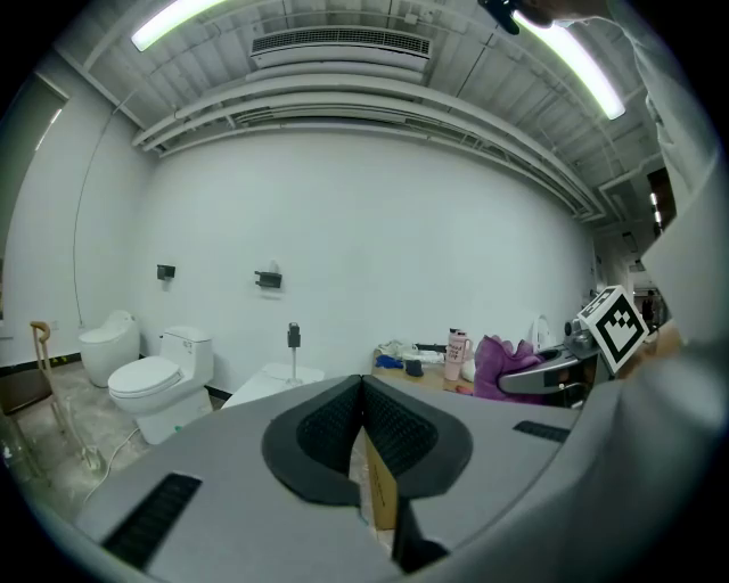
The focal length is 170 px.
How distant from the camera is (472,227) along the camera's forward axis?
127.1 centimetres

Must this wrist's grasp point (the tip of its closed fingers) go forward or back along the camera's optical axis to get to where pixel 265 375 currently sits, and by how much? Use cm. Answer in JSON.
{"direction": "forward", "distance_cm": 75.2}

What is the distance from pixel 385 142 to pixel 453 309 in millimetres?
1551

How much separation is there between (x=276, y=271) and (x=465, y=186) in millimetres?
1753

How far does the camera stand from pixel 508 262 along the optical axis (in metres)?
1.289

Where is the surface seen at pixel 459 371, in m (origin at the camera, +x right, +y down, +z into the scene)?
(0.532, 0.445, 0.832)

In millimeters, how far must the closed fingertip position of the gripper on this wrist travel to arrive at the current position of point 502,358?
176

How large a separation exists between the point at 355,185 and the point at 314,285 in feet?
2.742

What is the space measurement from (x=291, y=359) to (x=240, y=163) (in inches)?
69.37

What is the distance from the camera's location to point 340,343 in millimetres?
1158

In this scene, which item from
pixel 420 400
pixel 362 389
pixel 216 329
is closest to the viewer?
pixel 420 400

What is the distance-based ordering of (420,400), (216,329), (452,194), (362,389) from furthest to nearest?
(452,194)
(216,329)
(362,389)
(420,400)

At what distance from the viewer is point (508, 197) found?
132.8 centimetres

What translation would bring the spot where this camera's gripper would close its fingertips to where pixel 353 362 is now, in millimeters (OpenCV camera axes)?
(-79, 448, 1049)

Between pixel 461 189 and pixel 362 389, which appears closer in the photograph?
pixel 362 389

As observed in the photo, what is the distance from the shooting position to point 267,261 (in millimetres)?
1141

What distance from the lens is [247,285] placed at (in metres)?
1.124

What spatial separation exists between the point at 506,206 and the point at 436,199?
82.5cm

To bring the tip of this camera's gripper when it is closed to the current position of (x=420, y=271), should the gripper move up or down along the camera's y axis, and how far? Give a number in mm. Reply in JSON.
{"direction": "up", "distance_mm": 202}

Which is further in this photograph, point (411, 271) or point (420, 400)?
point (411, 271)

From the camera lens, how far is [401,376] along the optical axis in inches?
31.69

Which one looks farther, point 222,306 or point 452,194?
point 452,194

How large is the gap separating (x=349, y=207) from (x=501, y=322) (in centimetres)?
160.0

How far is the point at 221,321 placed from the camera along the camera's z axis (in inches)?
43.16

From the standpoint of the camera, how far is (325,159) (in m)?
1.201

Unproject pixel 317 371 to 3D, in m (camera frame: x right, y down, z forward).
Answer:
(-0.295, 0.509, 1.013)

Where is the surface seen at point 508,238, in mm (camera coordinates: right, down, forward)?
(1364, -503, 1300)
